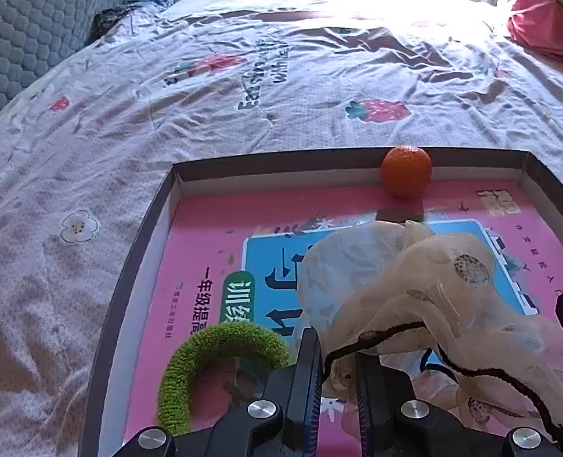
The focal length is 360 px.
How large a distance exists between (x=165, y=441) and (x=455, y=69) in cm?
57.2

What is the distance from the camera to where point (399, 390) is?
8.0 cm

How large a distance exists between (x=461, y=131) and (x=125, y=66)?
20.88 inches

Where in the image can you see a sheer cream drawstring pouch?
(428, 301)

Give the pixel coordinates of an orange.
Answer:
(405, 171)

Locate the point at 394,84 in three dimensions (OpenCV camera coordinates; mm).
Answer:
(139, -187, 418)

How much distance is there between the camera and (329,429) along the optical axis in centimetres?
14.3

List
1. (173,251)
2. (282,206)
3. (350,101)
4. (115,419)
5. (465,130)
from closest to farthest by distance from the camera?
(115,419), (173,251), (282,206), (465,130), (350,101)

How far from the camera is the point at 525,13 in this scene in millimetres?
611

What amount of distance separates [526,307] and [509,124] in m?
0.270

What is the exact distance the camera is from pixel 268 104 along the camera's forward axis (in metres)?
0.387

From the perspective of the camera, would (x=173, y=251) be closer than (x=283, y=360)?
No

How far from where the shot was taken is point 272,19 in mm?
674

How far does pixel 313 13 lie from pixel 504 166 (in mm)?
603

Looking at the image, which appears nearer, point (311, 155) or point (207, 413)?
point (207, 413)

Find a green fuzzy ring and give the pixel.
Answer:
[208, 359]

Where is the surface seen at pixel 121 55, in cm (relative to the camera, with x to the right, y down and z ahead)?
(-31.8, -32.8, 58.0)

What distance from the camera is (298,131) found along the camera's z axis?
1.129 ft

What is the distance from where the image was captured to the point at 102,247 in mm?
245

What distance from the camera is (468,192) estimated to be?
25.6 cm

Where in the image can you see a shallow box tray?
(132, 255)
